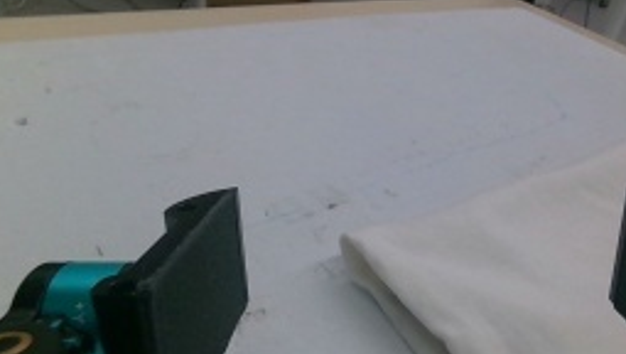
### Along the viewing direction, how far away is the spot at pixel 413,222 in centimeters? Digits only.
23.5

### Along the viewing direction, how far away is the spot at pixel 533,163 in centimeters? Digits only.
30.1

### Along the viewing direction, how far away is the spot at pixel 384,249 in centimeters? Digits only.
20.3

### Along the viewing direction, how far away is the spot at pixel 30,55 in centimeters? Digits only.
32.7

